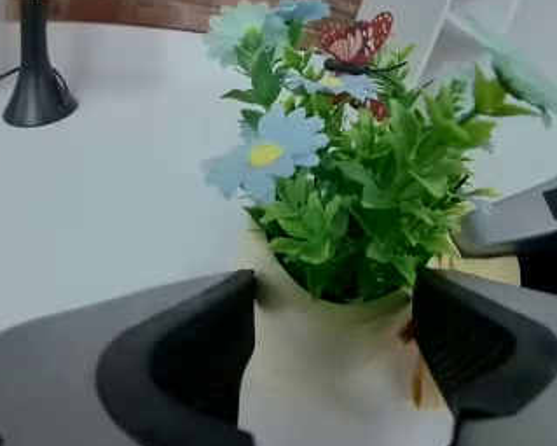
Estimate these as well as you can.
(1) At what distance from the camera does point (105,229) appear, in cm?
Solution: 20.4cm
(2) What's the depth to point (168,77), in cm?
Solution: 42.6cm
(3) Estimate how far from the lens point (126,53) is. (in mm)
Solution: 380mm
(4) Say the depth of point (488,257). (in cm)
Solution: 13.5cm
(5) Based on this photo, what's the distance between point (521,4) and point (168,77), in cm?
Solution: 88.1cm
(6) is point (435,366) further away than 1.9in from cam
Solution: Yes
